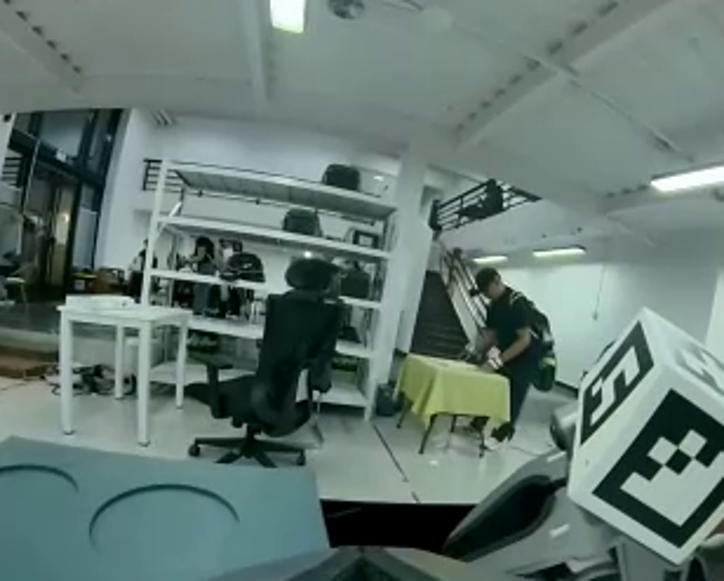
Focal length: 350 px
[request] How far away from the viewer does the spot at (323,95) sit?
[reply] 3.35 metres.
[request] What depth does the camera see the spot at (81,358) at?
[reply] 2.80 metres.
[request] Say which is nearer to the lens: the spot at (494,530) or the spot at (515,165).
[reply] The spot at (494,530).
[request] Let me know the depth of the spot at (351,102).
[reply] 3.40 metres.
[request] Kindly provide the distance between the spot at (351,102) and the spot at (494,142).
[reply] 1.46 metres.
[request] Distance of the spot at (494,142) from the lens?
[reply] 3.54 metres.
[request] Report the depth value at the spot at (412,203).
[reply] 3.56 metres.
